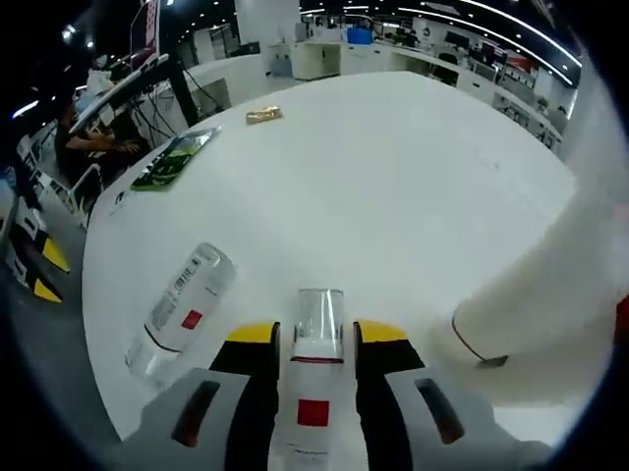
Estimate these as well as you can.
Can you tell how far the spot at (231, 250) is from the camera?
6.3 in

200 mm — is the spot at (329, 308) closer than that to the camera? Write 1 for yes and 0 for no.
1

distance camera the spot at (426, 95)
15.5 in

